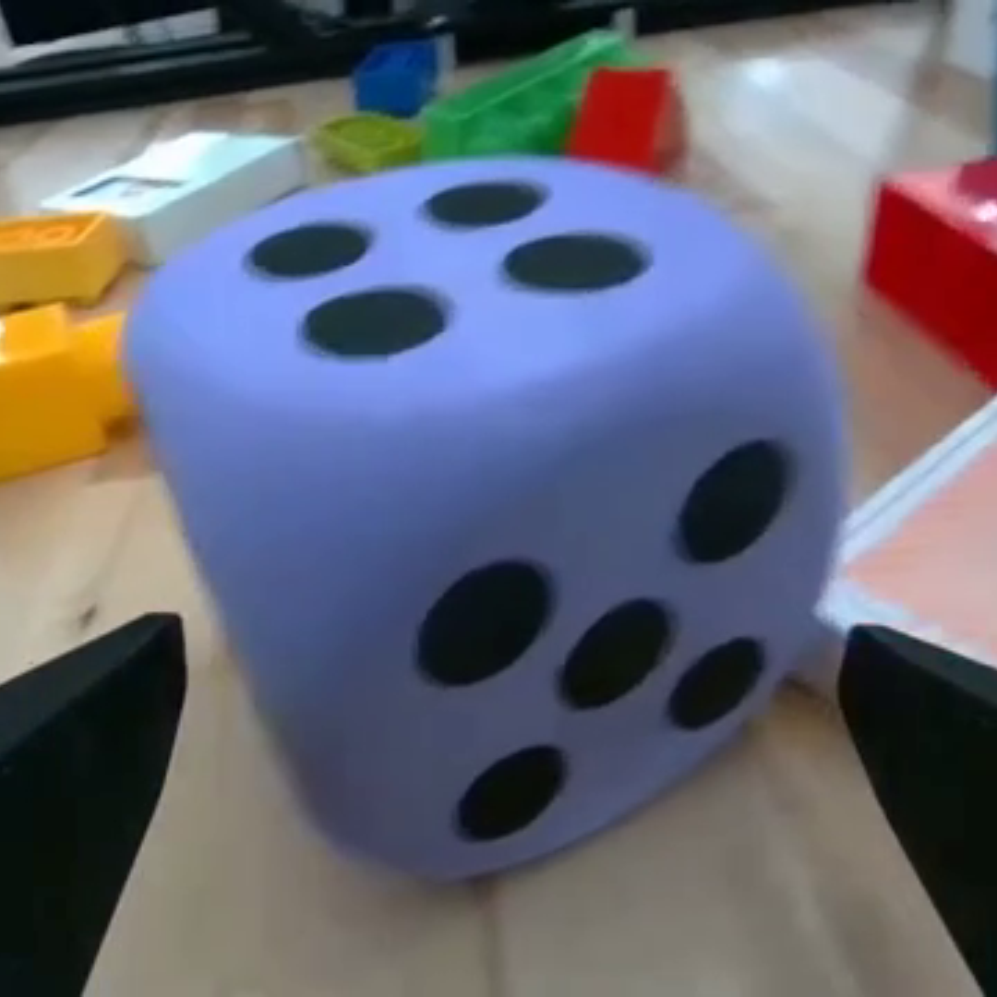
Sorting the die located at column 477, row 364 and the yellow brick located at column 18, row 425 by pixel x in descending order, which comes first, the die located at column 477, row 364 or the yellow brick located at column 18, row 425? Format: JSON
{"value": "the die"}
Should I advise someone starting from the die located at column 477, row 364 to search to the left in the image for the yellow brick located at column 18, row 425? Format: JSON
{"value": "yes"}
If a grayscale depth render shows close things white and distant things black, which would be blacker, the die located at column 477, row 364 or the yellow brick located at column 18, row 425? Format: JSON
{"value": "the yellow brick"}
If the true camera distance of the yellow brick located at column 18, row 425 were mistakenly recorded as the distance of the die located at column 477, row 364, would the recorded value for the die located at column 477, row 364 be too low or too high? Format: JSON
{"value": "too high"}
